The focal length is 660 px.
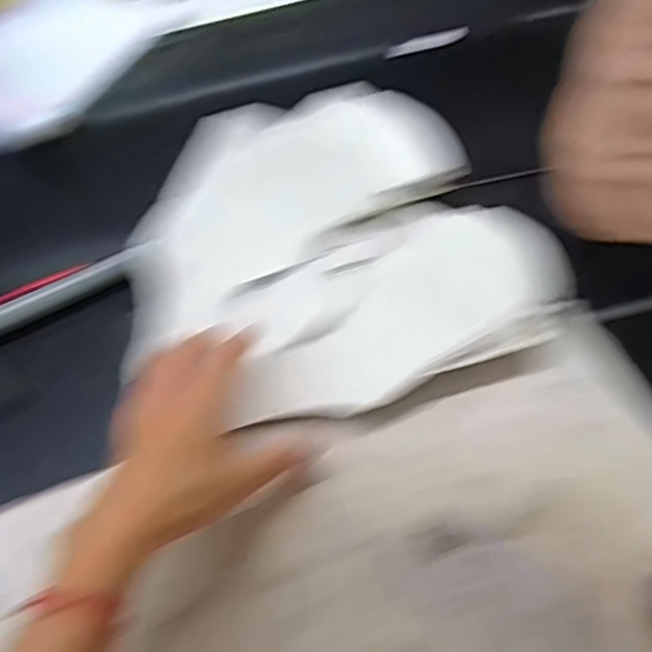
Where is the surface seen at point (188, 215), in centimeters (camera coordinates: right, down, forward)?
(-10.7, -8.6, 51.6)

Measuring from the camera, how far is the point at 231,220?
51.0cm

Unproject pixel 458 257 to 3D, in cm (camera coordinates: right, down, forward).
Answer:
(9.5, -4.9, 47.4)

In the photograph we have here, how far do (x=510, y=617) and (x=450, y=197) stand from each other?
0.32 meters

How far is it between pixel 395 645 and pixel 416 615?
1.8 centimetres

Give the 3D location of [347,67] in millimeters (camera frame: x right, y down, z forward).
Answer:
(19, -227, 582)

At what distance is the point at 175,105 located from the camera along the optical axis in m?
0.53

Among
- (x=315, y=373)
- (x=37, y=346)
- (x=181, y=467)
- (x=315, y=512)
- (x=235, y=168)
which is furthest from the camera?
(x=235, y=168)

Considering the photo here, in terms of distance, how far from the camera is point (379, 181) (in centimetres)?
53.0

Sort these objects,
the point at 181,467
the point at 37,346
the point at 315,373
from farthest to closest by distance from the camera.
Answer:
1. the point at 37,346
2. the point at 315,373
3. the point at 181,467

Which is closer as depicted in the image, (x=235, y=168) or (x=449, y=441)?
(x=449, y=441)

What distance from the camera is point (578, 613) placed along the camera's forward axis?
1.083ft

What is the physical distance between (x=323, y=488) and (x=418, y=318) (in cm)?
13.3

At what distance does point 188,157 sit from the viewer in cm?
54.0

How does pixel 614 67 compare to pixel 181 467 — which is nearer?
pixel 181 467

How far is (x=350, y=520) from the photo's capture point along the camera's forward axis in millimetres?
370

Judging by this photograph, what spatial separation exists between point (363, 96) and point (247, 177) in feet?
0.41

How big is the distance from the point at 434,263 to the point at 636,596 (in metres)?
0.24

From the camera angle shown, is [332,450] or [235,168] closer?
[332,450]

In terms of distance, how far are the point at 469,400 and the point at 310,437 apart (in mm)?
103

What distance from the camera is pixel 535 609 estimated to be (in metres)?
0.33

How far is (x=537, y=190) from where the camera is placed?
1.684 ft

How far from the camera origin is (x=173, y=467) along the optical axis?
322 millimetres
